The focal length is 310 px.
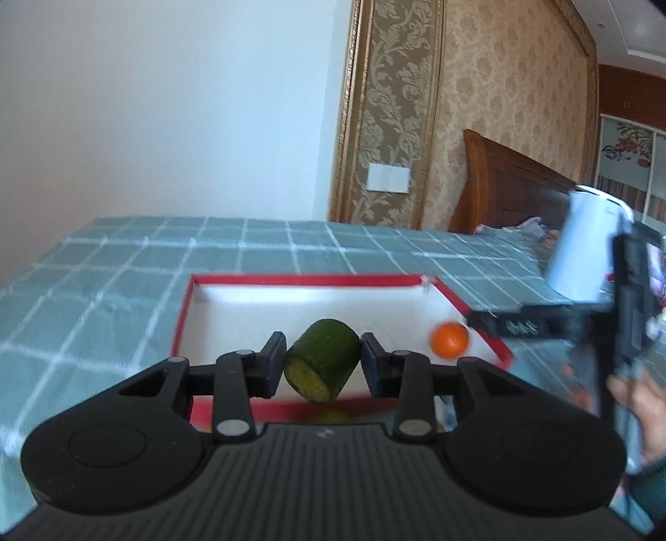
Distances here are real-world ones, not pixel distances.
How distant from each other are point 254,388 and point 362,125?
0.902 m

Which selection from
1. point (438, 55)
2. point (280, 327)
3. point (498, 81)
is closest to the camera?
point (280, 327)

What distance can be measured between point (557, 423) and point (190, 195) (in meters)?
0.899

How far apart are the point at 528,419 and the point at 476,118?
4.653 ft

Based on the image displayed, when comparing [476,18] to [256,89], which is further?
[476,18]

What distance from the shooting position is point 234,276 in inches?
13.53

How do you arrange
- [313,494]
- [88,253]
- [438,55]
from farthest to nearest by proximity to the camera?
[438,55], [88,253], [313,494]

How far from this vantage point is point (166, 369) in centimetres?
8.4

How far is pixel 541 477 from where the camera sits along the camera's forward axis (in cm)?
3.6

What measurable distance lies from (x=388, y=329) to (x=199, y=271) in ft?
0.889

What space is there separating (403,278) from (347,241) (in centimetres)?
22.4

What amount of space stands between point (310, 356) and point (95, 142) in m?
0.857

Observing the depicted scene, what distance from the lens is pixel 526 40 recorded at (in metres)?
1.122

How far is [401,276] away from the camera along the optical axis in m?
0.404

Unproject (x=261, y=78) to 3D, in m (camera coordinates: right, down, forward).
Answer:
(-0.179, -0.523, 0.758)

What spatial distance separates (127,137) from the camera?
2.154 ft

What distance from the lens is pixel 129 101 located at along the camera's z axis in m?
0.618

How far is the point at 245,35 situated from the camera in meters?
0.679

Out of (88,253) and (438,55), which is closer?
(88,253)

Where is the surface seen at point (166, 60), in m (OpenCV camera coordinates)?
(-0.420, -0.539, 0.619)

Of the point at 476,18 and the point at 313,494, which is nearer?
the point at 313,494

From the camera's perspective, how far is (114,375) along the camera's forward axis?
0.213 metres

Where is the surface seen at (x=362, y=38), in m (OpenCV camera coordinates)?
(0.113, -0.662, 0.737)
